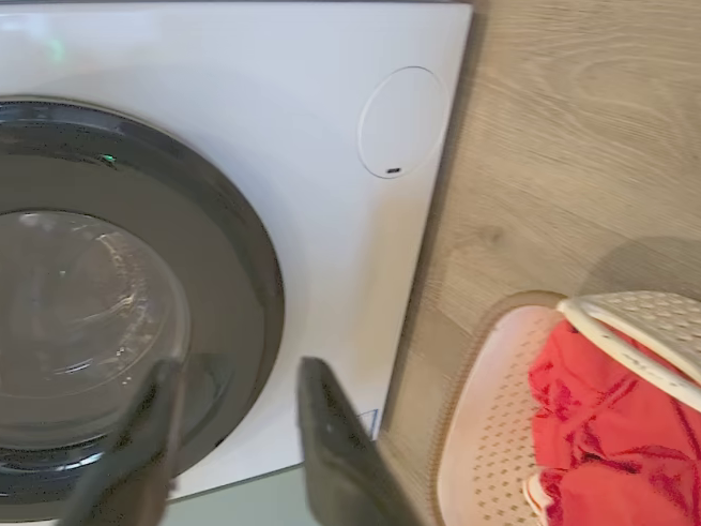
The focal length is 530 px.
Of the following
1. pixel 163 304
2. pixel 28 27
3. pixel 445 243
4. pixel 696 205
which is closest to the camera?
pixel 28 27

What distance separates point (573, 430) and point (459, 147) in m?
0.337

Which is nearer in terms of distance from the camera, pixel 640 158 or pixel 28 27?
pixel 28 27

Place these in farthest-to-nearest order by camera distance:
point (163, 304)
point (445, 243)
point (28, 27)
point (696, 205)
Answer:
point (445, 243) > point (163, 304) > point (696, 205) > point (28, 27)

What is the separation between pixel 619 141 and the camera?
50.6cm

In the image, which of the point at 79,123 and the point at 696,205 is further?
the point at 696,205

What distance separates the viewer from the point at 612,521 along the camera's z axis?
46.2 centimetres

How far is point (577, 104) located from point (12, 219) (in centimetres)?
53.0

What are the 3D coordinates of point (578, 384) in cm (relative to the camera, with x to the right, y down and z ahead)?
(17.3, 9.5, 45.2)

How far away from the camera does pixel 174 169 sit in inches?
17.74

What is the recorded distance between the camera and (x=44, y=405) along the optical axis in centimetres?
54.6

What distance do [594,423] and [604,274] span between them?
0.475ft

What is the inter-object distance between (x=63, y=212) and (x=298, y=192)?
24.1 cm

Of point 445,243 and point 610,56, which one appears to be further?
point 445,243

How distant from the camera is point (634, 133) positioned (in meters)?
0.496

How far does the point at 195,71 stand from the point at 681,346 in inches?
16.22

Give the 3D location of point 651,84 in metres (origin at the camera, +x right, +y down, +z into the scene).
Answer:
(0.235, -0.142, 0.479)

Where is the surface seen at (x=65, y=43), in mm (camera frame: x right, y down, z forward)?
(-230, -181, 397)

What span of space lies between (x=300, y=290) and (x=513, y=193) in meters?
0.251

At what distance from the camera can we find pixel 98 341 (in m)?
0.550

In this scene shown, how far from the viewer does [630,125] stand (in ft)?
1.634

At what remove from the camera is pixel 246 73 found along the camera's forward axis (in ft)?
1.600

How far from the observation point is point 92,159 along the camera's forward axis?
0.413m
